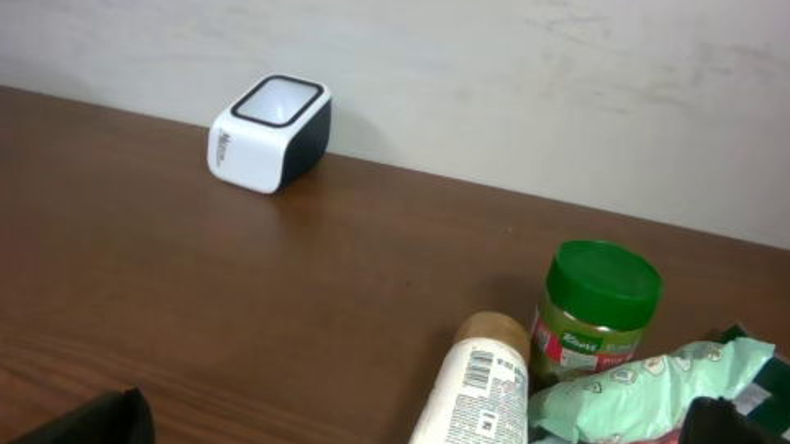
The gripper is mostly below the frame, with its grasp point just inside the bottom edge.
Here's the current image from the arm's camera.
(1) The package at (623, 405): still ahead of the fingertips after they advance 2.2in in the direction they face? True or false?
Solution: true
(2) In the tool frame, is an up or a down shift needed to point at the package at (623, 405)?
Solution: down
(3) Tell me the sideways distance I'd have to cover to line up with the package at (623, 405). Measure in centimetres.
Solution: right: 10.8cm
